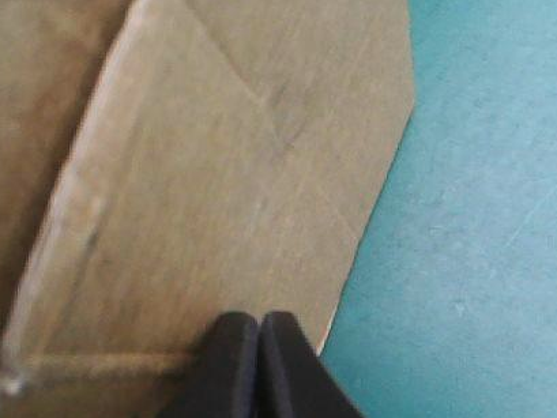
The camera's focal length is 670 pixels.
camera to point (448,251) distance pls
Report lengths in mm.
240
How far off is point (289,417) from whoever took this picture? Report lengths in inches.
3.4
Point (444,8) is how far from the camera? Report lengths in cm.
26.0
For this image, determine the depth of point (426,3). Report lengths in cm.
26.2
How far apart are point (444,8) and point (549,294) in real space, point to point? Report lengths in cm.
11.2
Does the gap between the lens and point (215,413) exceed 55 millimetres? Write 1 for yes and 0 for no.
1
